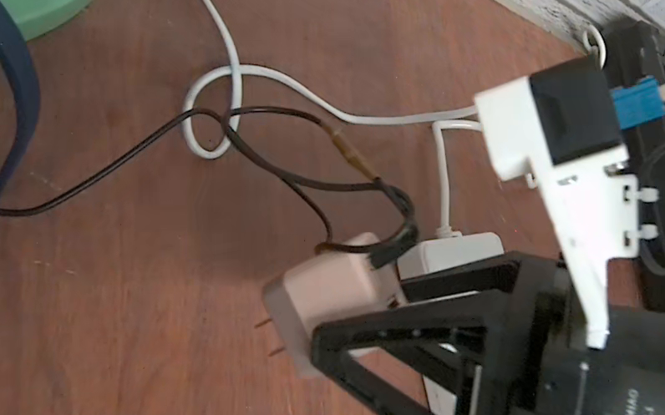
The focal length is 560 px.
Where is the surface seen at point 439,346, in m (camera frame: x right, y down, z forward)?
(0.042, 0.051, 0.220)

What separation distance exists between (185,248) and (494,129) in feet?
0.618

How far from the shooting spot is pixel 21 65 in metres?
0.227

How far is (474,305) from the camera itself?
7.42 inches

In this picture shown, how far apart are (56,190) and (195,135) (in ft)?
0.217

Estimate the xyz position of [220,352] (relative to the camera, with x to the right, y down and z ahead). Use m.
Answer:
(-0.049, 0.065, 0.306)

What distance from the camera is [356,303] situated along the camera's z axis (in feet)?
0.718

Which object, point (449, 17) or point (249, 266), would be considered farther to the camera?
point (449, 17)

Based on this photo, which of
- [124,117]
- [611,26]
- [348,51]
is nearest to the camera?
[124,117]

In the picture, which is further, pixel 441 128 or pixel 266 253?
pixel 441 128

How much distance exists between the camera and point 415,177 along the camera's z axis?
40.2 centimetres

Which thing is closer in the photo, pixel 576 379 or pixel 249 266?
pixel 576 379

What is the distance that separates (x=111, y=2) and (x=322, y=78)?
12.0cm

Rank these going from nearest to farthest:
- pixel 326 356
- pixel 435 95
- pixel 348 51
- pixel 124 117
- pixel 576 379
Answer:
pixel 576 379 < pixel 326 356 < pixel 124 117 < pixel 348 51 < pixel 435 95

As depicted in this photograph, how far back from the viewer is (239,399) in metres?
0.305

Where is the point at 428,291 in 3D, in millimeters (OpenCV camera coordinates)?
(42, 34, 244)

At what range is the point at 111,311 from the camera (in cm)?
28.9

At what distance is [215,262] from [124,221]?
0.044 m

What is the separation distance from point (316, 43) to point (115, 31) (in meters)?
0.118

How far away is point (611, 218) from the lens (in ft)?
0.541

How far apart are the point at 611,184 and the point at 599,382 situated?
0.060 m

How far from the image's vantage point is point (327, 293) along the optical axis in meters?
0.221

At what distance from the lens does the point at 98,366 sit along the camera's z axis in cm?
28.1
